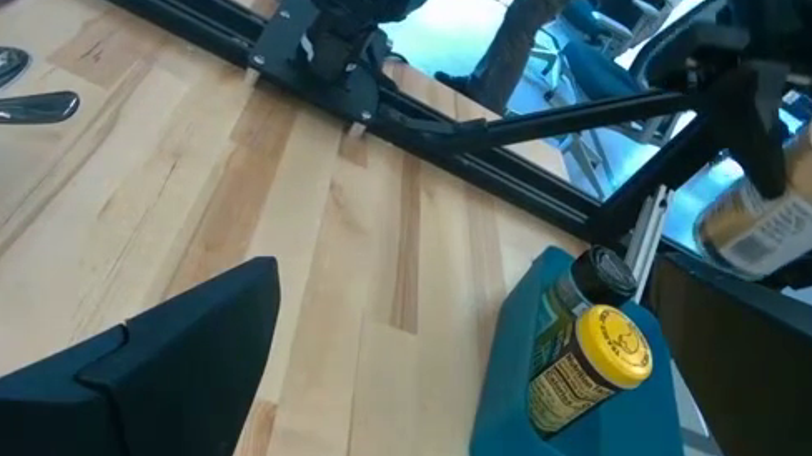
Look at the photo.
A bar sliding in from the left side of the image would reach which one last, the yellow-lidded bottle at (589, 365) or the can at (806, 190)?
the can
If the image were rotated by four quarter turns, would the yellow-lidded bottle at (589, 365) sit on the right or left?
right
